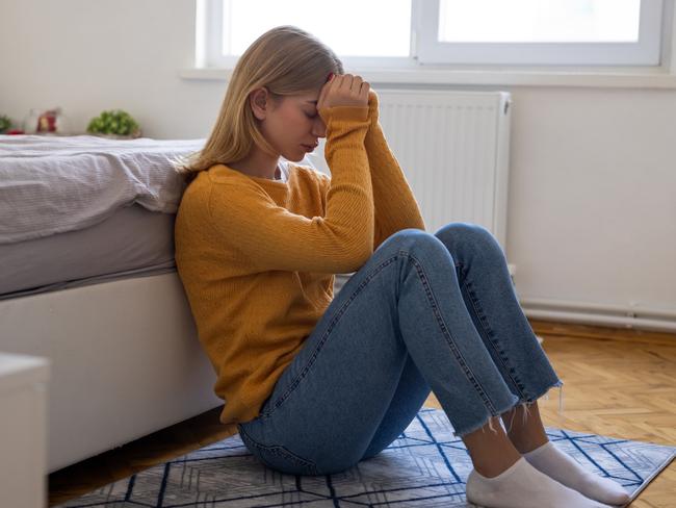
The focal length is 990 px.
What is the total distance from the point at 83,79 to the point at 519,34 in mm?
1631

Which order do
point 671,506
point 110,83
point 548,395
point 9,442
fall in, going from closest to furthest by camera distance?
point 9,442 → point 671,506 → point 548,395 → point 110,83

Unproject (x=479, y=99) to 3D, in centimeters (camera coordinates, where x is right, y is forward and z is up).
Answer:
(43, 298, 46)

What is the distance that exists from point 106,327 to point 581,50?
2.02 meters

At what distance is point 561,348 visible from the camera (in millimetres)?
2844

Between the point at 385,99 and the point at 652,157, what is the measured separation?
32.6 inches

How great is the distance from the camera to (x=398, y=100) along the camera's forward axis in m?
3.09

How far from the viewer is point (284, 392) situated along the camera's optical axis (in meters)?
1.54

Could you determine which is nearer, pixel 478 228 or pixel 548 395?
pixel 478 228

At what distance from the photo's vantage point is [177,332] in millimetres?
1728

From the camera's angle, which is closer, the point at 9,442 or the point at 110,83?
the point at 9,442

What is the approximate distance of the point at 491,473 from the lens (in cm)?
146

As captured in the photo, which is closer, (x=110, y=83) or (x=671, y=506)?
(x=671, y=506)

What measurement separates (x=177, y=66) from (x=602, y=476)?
2.34 meters

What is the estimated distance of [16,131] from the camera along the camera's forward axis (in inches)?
142

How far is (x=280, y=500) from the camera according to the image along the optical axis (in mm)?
1562

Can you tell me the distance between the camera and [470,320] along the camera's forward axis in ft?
4.65

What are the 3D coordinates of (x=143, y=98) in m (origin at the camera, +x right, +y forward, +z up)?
(-0.71, 3.62, 0.57)

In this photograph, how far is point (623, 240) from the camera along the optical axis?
3006mm

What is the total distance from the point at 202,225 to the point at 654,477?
2.96ft

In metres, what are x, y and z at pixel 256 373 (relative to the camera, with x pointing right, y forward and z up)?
(-0.13, 1.57, -0.19)

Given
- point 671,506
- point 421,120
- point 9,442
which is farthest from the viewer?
point 421,120

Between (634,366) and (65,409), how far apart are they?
5.45 feet
